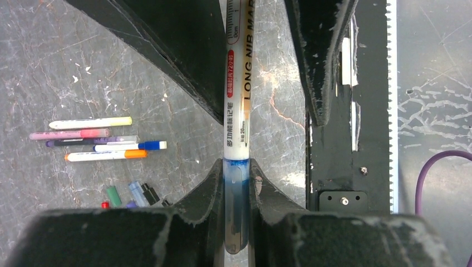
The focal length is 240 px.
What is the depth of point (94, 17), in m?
0.070
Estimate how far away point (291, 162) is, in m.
0.356
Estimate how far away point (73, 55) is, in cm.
36.6
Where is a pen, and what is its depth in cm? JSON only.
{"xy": [235, 35], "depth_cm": 9.6}
